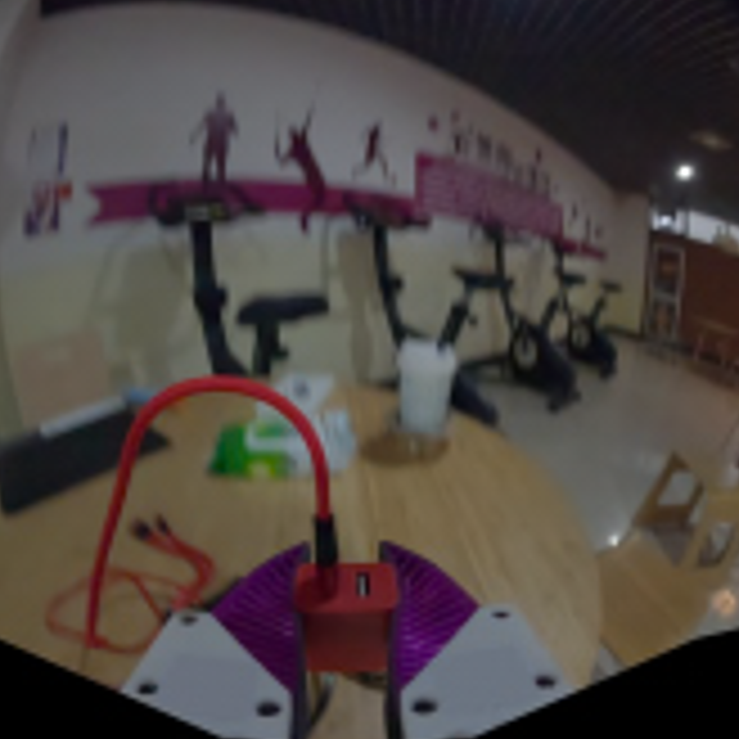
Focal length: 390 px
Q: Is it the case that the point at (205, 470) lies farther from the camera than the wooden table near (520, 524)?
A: yes
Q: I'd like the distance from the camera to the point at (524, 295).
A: 13.2 ft
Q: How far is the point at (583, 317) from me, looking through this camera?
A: 13.0 ft
